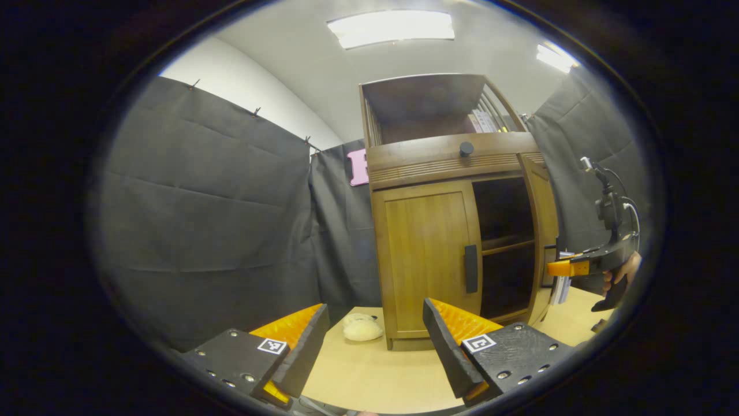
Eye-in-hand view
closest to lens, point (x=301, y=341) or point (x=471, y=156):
point (x=301, y=341)
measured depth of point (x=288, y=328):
9.0 centimeters
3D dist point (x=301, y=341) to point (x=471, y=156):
53.6 centimeters
